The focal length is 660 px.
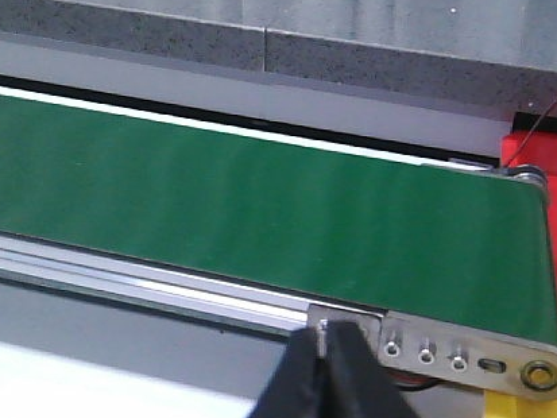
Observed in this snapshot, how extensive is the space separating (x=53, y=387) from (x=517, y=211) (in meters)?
0.263

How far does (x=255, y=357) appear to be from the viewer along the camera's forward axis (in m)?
0.365

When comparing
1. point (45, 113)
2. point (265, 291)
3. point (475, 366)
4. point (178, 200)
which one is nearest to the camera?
point (475, 366)

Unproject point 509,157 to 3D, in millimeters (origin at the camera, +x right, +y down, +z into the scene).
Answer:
(188, -42, 532)

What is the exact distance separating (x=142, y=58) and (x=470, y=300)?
428 millimetres

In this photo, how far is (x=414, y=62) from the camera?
544mm

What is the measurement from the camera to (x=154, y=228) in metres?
0.340

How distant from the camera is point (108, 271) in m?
0.320

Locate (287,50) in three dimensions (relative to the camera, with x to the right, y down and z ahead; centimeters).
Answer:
(0.8, -13.7, 57.1)

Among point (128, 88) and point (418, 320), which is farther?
point (128, 88)

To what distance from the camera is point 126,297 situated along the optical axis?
32.6 cm

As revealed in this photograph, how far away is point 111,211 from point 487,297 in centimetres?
19.4

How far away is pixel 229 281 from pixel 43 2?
427 mm

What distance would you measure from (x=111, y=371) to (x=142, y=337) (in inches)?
1.12

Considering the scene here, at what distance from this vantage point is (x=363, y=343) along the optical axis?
0.343ft

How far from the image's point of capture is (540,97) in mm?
527

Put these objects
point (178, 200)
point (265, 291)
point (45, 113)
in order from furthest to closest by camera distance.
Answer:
point (45, 113), point (178, 200), point (265, 291)

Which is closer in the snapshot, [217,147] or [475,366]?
[475,366]

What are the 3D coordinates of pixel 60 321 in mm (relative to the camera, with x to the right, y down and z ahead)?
(-122, 63, 385)

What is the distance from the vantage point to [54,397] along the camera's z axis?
337 mm

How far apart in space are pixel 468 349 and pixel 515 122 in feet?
1.071

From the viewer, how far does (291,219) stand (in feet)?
1.161
